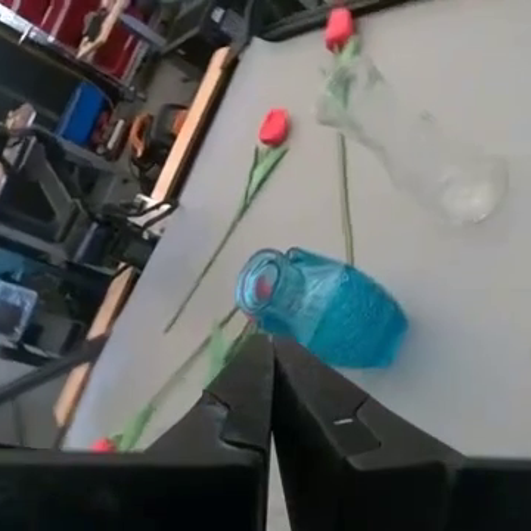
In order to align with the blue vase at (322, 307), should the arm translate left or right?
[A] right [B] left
[A] right

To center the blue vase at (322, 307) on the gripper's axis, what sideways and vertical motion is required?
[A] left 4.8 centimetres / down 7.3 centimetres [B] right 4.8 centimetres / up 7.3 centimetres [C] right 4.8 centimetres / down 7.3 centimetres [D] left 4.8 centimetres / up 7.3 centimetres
[C] right 4.8 centimetres / down 7.3 centimetres

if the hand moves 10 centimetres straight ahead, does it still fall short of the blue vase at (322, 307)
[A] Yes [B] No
[A] Yes

